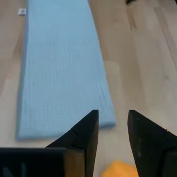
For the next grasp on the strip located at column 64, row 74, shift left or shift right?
left
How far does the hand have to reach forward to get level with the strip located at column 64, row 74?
8.9 inches
